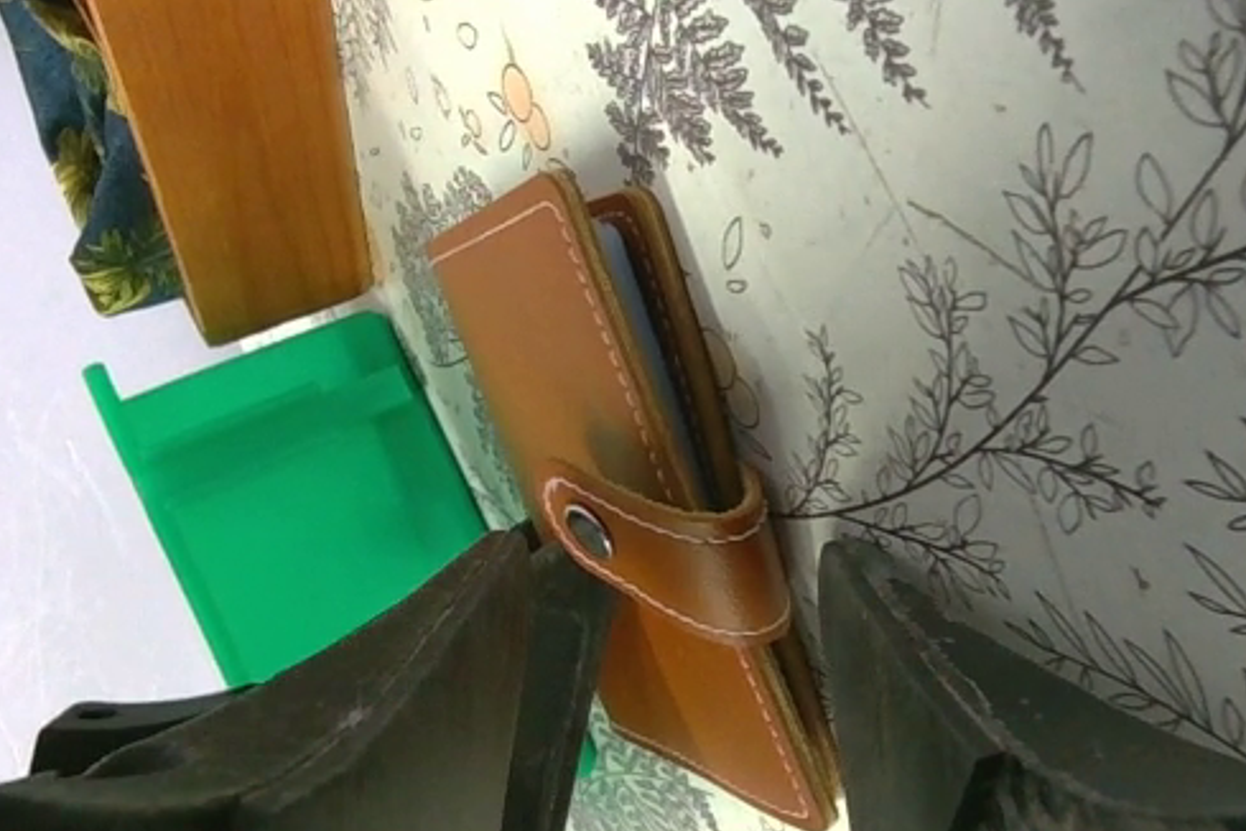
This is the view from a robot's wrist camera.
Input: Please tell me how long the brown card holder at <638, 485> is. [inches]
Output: 4.1 in.
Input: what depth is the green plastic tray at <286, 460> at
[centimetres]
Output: That's 29.6 cm.
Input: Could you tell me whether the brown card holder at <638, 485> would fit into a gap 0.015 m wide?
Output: No.
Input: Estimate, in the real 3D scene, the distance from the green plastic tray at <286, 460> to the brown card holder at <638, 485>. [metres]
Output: ~0.168 m
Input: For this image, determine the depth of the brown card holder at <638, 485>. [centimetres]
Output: Somewhere near 16.1 cm.
